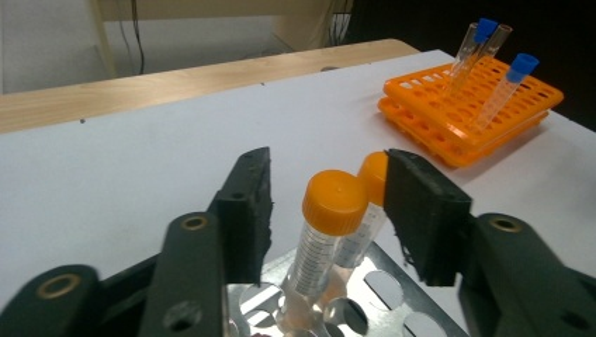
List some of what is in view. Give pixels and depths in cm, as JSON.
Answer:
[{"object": "orange-capped tube", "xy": [324, 235], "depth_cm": 10.0}]

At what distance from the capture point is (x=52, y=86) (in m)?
1.433

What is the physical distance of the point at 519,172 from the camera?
34.4 centimetres

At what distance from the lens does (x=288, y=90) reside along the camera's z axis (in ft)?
1.284

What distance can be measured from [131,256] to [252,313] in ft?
0.414

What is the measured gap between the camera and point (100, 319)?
0.058 metres

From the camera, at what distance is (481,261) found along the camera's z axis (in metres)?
0.062

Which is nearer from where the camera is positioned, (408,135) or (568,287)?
(568,287)

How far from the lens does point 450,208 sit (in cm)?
6.8

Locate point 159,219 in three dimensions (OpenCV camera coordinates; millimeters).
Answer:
(-103, 38, 227)

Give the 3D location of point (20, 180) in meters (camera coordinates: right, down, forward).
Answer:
(-0.211, 0.009, 0.231)

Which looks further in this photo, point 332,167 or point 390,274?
point 332,167

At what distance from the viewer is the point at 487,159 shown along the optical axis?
0.352 metres

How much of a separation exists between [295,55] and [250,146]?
280 millimetres

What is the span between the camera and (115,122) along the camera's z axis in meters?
0.296

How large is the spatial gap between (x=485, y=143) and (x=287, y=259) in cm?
25.9

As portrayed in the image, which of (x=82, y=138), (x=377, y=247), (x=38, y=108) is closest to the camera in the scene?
(x=377, y=247)

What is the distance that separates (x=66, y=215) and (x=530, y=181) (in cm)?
44.0
